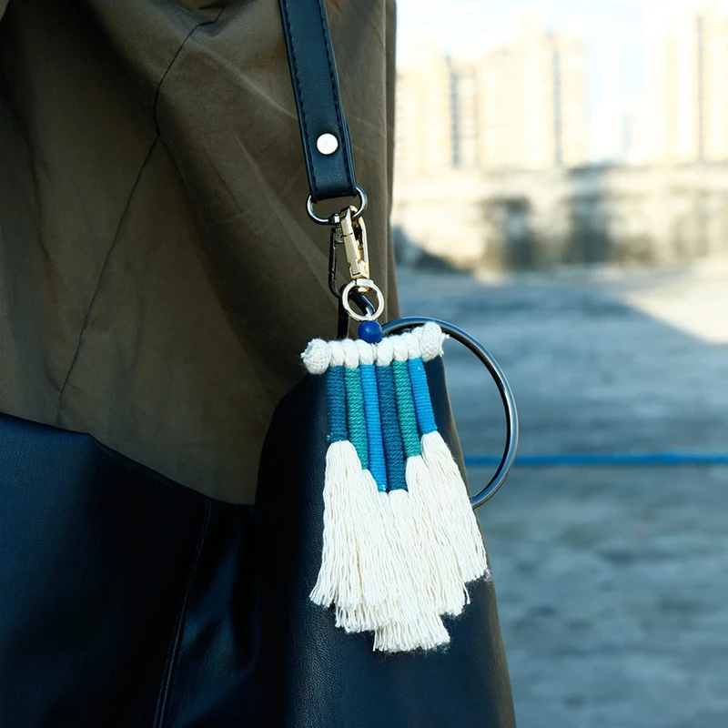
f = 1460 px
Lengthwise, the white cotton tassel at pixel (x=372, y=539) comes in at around 104 mm.
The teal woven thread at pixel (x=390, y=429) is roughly 7 mm across.
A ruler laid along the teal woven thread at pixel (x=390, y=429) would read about 46 mm.
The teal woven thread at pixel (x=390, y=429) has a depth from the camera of 552 mm.
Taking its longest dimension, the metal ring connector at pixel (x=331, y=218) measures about 23 mm.
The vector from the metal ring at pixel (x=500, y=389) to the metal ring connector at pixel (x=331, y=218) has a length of 102 mm.
